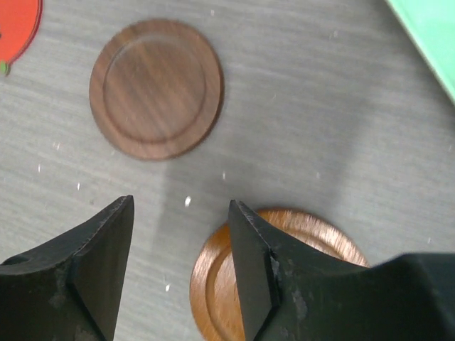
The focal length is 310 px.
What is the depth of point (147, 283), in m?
0.213
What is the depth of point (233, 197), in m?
0.196
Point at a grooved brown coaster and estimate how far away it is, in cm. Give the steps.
Position in the image: (156, 77)
Endpoints: (156, 19), (156, 159)
Size in the image = 159 - 19 = 140 px
Actual size ~ 8.8 cm
Depth = focal length * actual size / size in the image = 310 * 8.8 / 140 = 19.5 cm
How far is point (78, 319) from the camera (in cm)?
7.7
